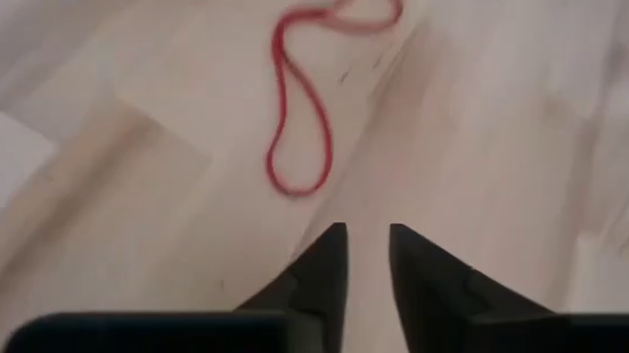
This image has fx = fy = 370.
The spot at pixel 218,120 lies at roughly 15.5 cm from the camera.
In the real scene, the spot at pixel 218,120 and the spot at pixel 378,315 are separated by 10.5 cm, point to point.
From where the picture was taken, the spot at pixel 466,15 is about 21.9 cm away.
